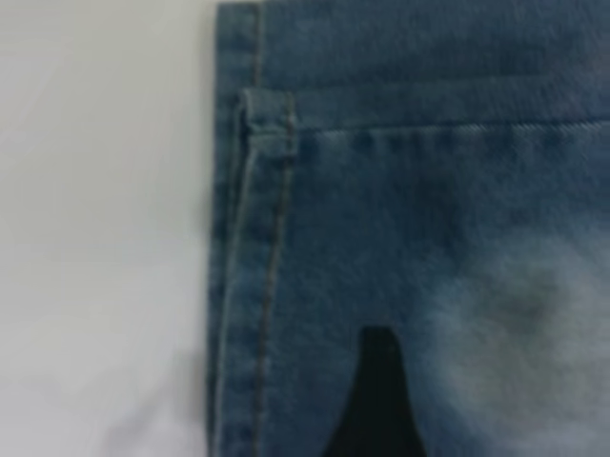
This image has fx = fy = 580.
distance from pixel (367, 437) to pixel (384, 410) (cm):
0.8
depth of pixel (367, 437) (cm):
8.6
camera-to-pixel (370, 427) distance (cm):
8.9
direct distance pixel (407, 426)–pixel (378, 396) (cm):
1.1
depth to pixel (384, 410) (cm):
9.3
